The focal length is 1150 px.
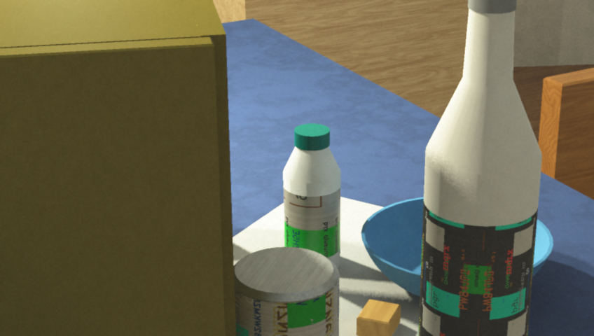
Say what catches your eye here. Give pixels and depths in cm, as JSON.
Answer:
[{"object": "block", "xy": [378, 318], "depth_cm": 88.8}]

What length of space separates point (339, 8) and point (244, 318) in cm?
206.2

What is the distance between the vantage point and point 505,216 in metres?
0.736

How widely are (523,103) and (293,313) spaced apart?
3.025 metres

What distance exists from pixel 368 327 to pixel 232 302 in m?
0.264

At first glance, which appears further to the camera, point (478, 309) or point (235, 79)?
point (235, 79)

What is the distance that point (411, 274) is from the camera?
0.899 metres

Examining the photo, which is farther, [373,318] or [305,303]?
[373,318]

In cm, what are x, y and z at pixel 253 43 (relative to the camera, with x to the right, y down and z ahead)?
(-6.1, -17.7, 163.2)

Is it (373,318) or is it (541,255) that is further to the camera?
(541,255)

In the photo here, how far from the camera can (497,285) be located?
2.477ft

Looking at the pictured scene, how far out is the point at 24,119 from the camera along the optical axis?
0.572 metres

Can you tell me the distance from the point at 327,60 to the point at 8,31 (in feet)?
3.222

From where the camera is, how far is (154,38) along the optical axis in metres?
0.584

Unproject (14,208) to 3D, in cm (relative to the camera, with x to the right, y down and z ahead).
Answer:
(-14.5, 2.1, 58.9)

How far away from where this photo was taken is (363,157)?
4.060 feet

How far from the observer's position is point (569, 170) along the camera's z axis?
200.9 centimetres

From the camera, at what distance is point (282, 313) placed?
2.422 feet
